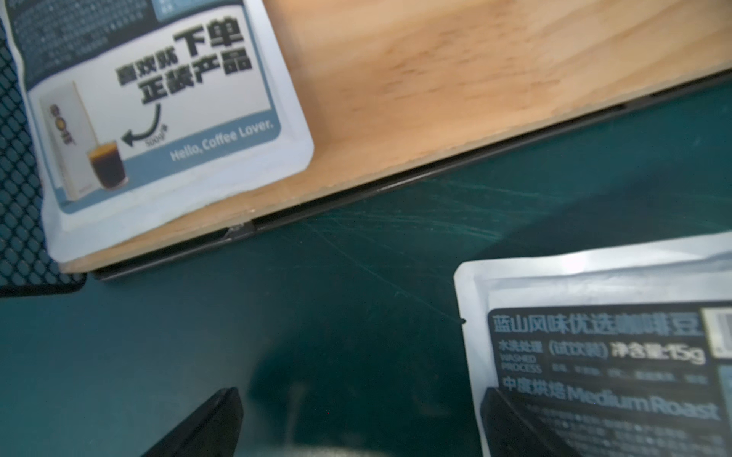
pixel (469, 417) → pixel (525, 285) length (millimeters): 50
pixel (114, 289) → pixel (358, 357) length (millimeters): 103
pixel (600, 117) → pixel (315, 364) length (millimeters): 138
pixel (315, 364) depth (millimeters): 97
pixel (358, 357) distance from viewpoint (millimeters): 96
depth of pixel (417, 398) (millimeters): 95
